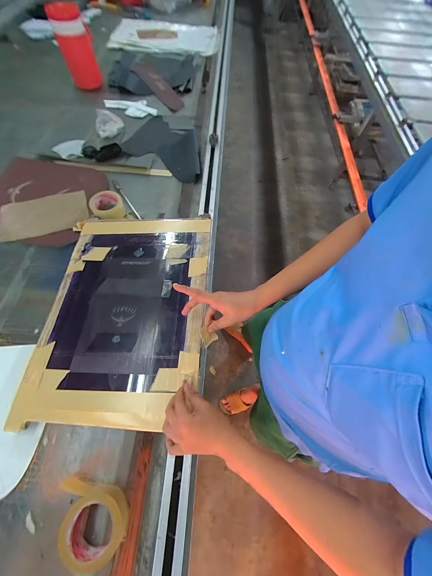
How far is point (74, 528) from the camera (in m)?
0.394
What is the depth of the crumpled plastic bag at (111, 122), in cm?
91.4
